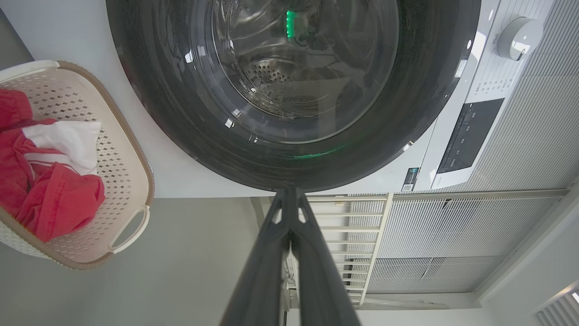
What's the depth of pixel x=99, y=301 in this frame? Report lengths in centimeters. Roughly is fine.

49

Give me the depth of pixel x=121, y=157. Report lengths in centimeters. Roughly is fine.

43

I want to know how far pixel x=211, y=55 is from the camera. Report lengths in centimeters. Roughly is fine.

36

